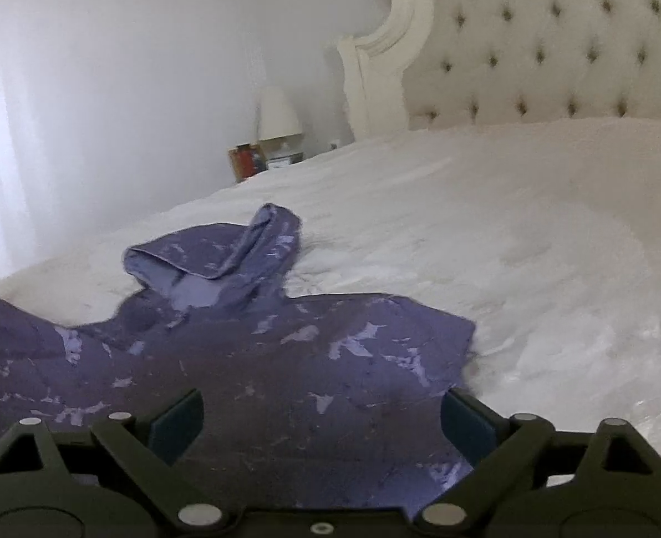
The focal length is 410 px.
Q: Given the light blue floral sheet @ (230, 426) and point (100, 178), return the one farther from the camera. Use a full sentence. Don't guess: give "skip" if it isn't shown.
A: skip
Q: Tell me how far into the scene point (570, 98) sits, measured from the camera. I need it in inches. Use a full sentence.
A: Point (570, 98) lies at roughly 38 inches from the camera.
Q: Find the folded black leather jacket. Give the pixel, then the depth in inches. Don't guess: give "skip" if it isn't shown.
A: skip
Q: How far back from the lens is the purple hoodie @ (231, 362)? I need it in inches. Use a full sentence. Don't guess: give "skip" if it isn't shown.
A: The camera sees the purple hoodie @ (231, 362) at a depth of 11 inches.
Q: Give the pixel coordinates of a bed. Don't guess: give "skip" if it isn't shown.
A: (542, 245)
